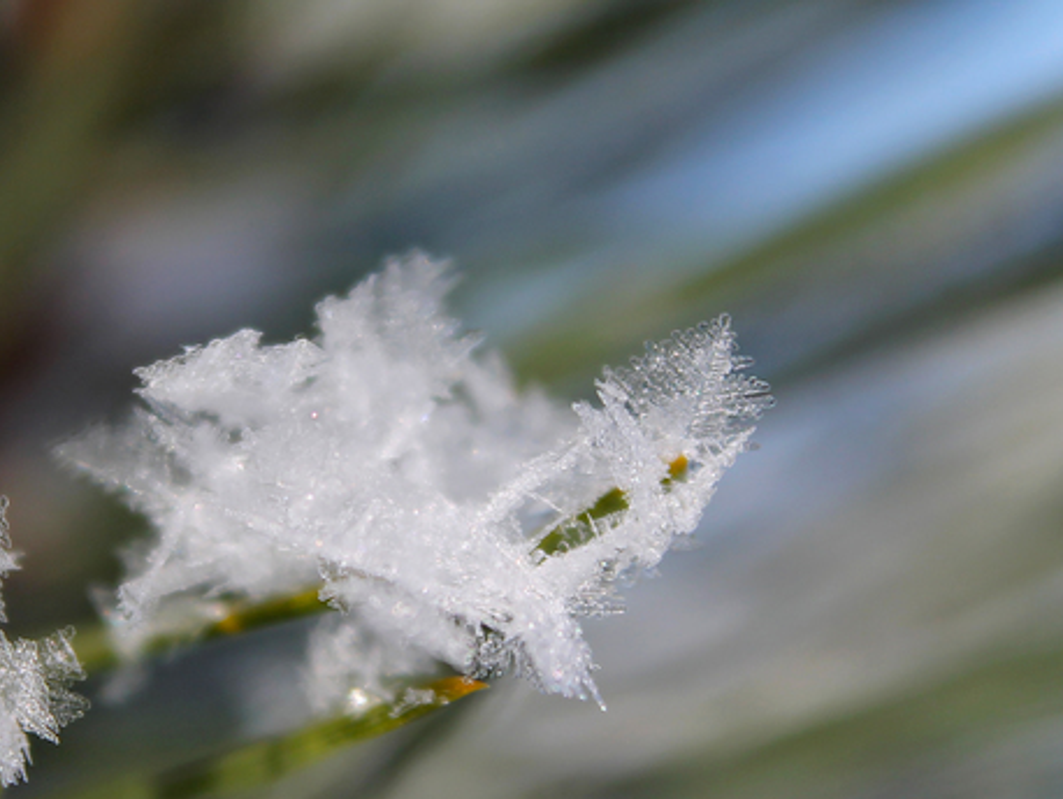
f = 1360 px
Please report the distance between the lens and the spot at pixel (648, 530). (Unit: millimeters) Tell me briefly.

The camera is 30 mm from the spot at pixel (648, 530).

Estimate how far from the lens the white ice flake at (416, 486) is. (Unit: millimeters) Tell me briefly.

That's 31 mm.

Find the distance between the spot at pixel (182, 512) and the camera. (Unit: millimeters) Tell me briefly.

Around 33 mm.

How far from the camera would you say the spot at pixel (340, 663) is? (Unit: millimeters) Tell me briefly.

Roughly 36 mm from the viewpoint.

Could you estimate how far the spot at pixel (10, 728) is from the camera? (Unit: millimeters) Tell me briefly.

Its depth is about 30 mm.

